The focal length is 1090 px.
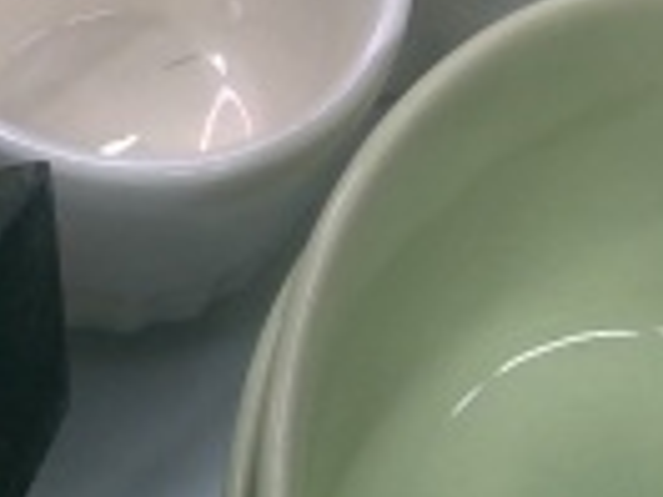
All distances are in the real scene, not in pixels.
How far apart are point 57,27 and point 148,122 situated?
2.1cm

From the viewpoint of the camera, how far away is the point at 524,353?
0.507ft

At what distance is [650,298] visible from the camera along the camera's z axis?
0.517 feet

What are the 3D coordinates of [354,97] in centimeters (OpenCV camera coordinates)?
(0.2, -1.7, 12.0)

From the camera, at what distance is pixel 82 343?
0.558ft

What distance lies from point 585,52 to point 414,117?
0.03m

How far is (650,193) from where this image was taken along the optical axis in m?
0.14

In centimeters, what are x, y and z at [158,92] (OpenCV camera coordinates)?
(-2.9, -2.6, 17.8)

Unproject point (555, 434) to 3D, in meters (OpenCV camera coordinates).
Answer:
(0.031, 0.026, 0.154)

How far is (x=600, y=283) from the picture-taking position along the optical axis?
154 mm

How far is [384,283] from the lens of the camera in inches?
4.76

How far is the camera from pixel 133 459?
16.7 centimetres

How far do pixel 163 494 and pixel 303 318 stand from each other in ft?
0.28

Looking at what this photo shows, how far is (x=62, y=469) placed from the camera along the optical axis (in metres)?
0.16

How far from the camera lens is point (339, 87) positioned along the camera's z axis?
0.389ft

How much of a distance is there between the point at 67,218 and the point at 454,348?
0.06 meters
